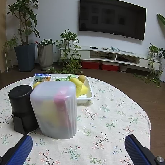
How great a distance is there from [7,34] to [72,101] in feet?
8.979

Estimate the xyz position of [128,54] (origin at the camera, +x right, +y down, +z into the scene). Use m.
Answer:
(0.844, -0.549, 1.937)

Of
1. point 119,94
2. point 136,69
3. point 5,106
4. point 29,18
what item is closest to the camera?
point 5,106

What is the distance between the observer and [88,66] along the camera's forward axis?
2.160 metres

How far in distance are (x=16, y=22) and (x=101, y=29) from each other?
180.2 centimetres

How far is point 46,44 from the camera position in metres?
1.823

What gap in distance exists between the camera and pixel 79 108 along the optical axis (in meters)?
0.381

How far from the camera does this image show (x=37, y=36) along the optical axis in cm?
194.5

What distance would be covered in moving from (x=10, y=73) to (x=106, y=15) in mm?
2236

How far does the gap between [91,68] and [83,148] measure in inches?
78.41

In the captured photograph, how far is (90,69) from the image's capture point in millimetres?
2164

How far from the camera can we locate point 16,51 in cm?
178.5

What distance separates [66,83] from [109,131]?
18.2 centimetres

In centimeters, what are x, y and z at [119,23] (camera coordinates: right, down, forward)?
(73.4, -120.8, 192.5)

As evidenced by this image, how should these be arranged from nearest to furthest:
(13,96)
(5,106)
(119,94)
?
(13,96) < (5,106) < (119,94)

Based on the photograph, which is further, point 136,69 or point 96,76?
point 136,69

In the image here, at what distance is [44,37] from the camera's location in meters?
2.053

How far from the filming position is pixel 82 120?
329mm

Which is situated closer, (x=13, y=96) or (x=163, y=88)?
(x=13, y=96)

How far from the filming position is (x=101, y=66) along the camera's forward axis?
218.5cm

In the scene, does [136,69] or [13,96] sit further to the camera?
[136,69]

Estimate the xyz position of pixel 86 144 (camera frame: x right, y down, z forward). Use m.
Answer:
(0.012, 0.155, 0.249)

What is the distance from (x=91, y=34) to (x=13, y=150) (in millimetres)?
2277
